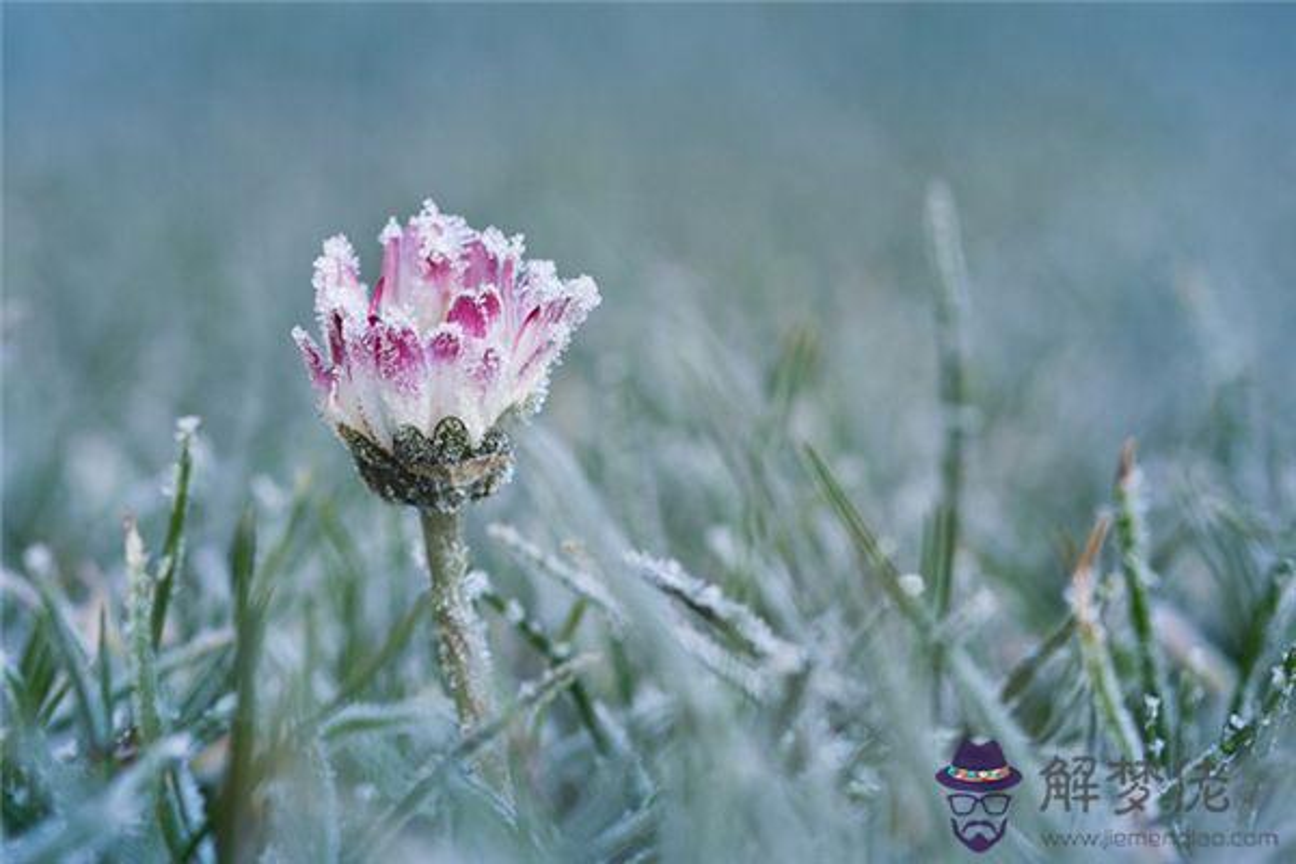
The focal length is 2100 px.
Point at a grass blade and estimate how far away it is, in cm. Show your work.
Position in the image: (1143, 612)
Edge pixels: (1126, 443), (1161, 763)
Size in the image = √((1161 - 1126)² + (763 - 443)²) = 322 px
Actual size ≈ 2.1 cm
Depth = focal length · actual size / size in the image = 2100 · 2.1 / 322 = 13.7 cm
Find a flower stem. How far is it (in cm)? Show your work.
Position in the image: (461, 633)
Edge pixels: (433, 508), (500, 791)
Size in the image = √((500 - 433)² + (791 - 508)²) = 291 px
Actual size ≈ 1.7 cm
Depth = focal length · actual size / size in the image = 2100 · 1.7 / 291 = 12.3 cm
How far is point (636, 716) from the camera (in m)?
0.144
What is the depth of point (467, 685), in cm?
12.6
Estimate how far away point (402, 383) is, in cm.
12.1
